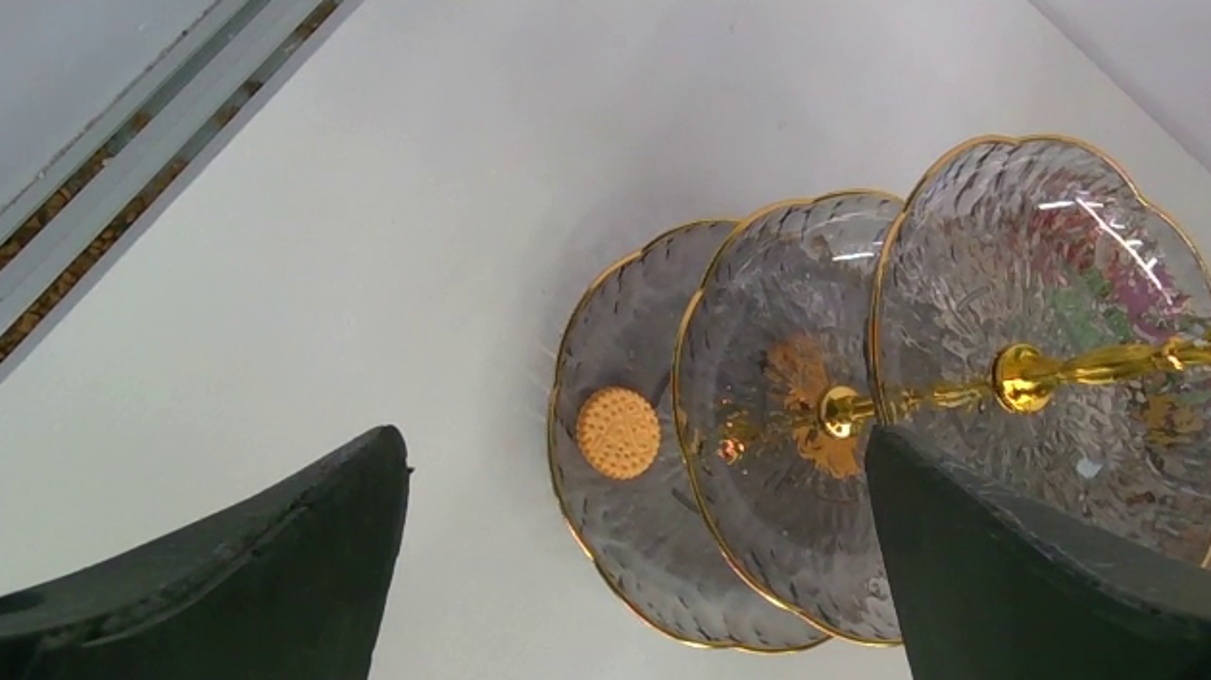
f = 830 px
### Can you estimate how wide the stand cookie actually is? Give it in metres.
I'd put it at 0.046 m.

